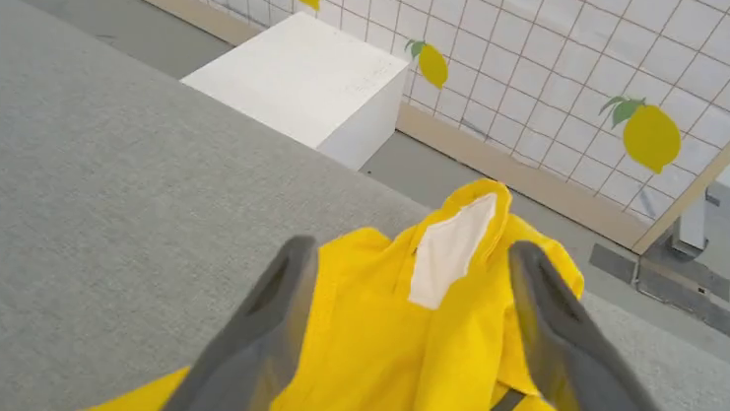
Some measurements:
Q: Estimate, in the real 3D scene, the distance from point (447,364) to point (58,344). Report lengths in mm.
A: Around 158mm.
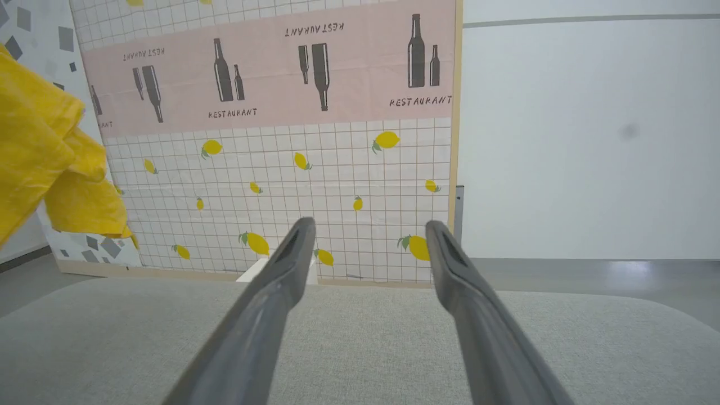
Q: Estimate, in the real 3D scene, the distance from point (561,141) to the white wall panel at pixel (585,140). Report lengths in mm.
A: Around 73mm.
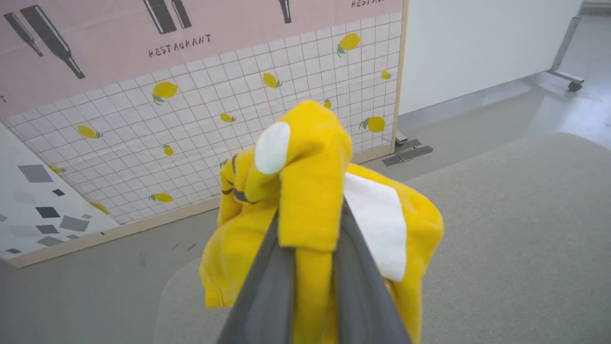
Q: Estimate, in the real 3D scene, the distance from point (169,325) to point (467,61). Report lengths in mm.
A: Around 1503mm.
